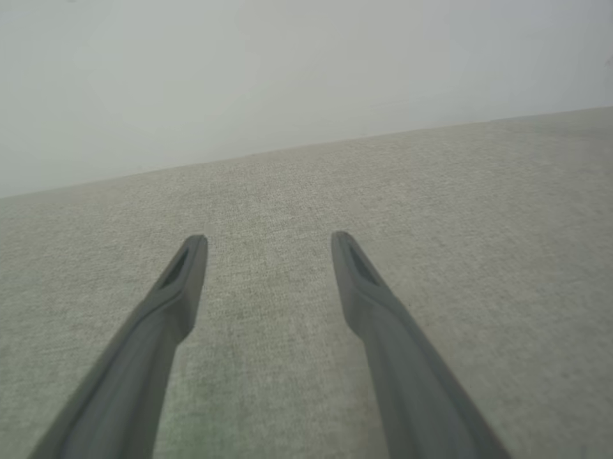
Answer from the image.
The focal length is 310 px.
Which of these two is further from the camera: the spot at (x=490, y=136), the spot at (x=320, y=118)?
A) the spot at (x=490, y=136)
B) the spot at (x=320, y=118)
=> B
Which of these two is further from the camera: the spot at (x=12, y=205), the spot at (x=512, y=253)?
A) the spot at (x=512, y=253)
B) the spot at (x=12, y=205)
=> B
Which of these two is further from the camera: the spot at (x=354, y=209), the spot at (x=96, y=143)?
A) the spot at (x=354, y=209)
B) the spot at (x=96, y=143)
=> B
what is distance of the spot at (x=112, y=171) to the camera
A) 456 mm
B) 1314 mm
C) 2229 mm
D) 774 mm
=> A
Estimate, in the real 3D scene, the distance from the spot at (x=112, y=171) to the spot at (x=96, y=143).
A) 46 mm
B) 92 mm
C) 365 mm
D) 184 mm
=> A
